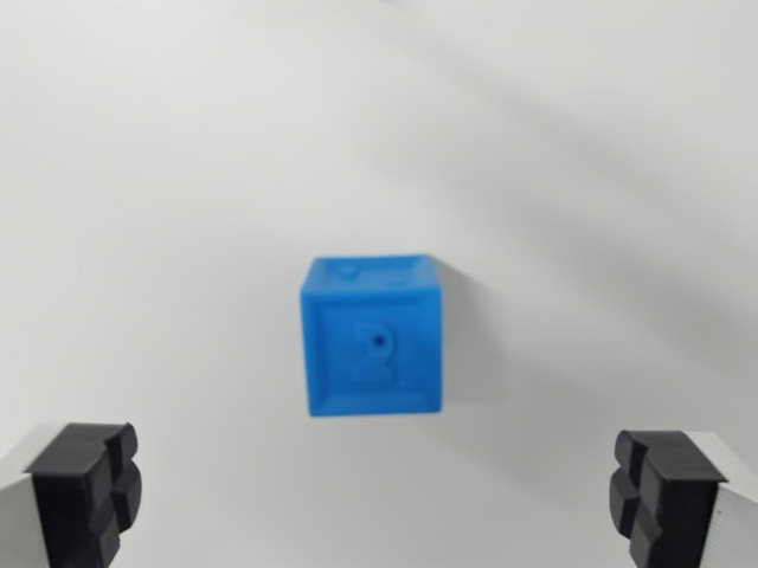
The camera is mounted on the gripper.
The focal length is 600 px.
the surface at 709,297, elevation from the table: 0.0 cm
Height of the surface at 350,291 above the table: 5.0 cm
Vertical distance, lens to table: 26.6 cm
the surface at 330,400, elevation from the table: 5.5 cm
